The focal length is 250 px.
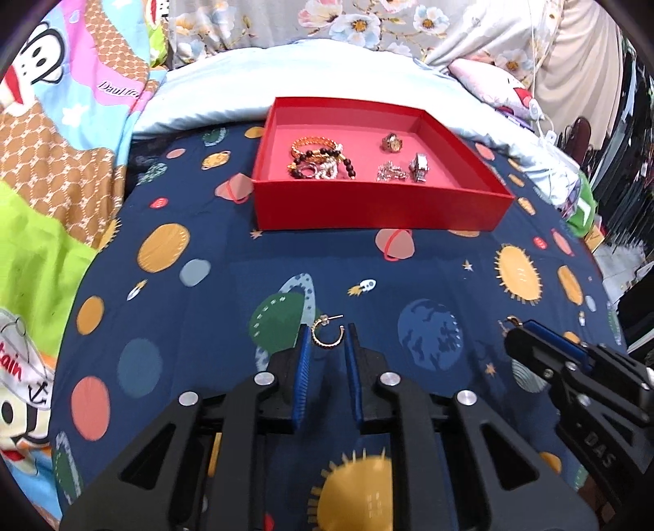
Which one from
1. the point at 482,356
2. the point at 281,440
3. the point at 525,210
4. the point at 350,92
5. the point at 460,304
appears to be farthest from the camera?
the point at 350,92

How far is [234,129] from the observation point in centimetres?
33.0

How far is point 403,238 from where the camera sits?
0.211 metres

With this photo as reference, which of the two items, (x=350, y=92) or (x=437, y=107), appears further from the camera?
(x=437, y=107)

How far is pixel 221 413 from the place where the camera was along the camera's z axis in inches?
2.63

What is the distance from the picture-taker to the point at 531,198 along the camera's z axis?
30.7 centimetres

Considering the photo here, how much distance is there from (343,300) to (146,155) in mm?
458

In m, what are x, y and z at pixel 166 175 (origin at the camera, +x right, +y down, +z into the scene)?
(-0.201, -0.113, 0.254)

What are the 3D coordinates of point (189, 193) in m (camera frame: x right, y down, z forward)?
(-0.146, -0.077, 0.231)

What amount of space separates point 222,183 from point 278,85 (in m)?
0.289

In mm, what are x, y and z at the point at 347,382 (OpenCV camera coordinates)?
(12, 70, 138)

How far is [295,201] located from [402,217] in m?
0.090

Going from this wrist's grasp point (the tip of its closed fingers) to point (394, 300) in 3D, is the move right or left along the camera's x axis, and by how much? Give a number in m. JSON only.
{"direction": "right", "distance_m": 0.049}

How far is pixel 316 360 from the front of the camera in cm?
14.4

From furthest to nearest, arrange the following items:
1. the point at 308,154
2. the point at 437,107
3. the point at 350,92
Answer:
the point at 437,107 > the point at 350,92 > the point at 308,154

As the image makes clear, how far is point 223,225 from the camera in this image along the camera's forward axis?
20.4 cm

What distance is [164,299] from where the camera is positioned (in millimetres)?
156

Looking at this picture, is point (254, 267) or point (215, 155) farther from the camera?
point (215, 155)

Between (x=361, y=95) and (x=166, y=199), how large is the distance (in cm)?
37.1

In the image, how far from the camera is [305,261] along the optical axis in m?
0.188

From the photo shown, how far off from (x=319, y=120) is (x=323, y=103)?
0.030 metres

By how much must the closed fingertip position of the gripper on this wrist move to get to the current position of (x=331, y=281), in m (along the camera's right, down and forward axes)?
(0.003, -0.023, 0.049)

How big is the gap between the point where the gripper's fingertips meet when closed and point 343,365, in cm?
3.1

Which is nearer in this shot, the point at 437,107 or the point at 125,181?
the point at 125,181

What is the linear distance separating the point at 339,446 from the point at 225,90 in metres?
0.527

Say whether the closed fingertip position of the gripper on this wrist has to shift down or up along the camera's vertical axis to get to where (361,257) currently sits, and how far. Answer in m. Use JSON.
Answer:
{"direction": "up", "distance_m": 0.042}

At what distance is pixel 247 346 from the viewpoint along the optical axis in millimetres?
145
